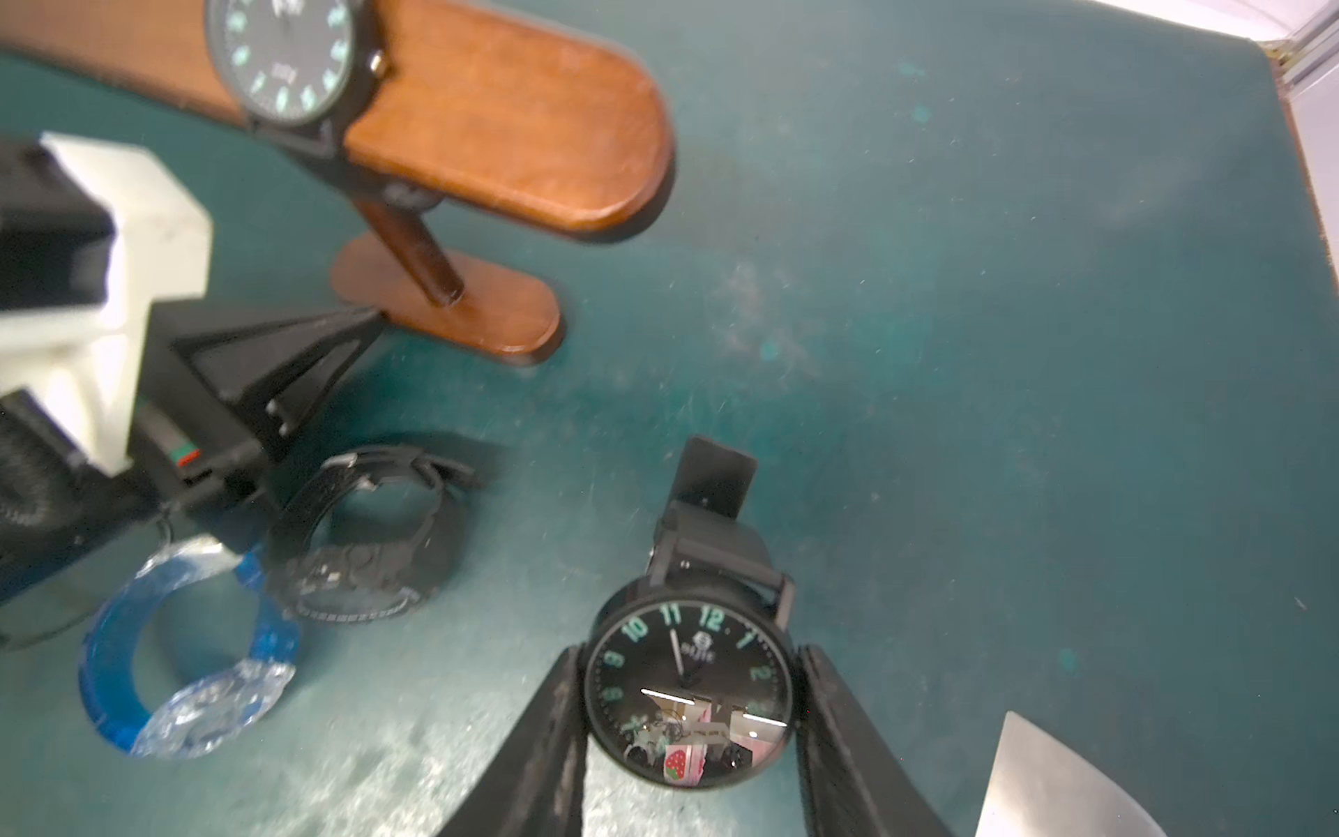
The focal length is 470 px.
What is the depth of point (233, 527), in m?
0.18
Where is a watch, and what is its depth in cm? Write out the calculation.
Position in the image: (685, 658)
Edges: (599, 612), (789, 612)
Size in the image = 789 − 599 = 190 px
Physical size ≈ 3.8 cm
Depth = focal length × physical size ÷ size in the image = 470 × 3.8 ÷ 190 = 9.4 cm
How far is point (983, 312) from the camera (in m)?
0.30
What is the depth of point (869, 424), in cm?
27.2
